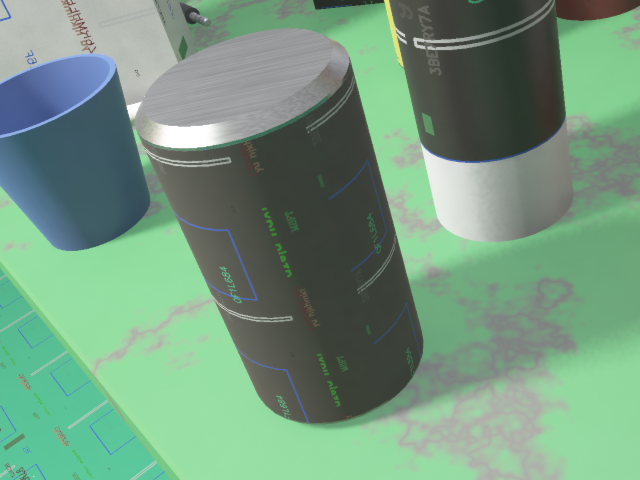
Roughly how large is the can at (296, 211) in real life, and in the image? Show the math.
Real size ≈ 13.2 cm
Edges: (219, 43), (385, 403)
Size in the image = sqrt((385 - 219)^2 + (403 - 43)^2) = 396 px
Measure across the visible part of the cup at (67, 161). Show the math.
Real size ≈ 10.4 cm
Edges: (42, 64), (90, 247)
Size in the image = sqrt((90 - 42)^2 + (247 - 64)^2) = 189 px
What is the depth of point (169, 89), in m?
0.237
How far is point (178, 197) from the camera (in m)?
0.230
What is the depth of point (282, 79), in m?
0.222
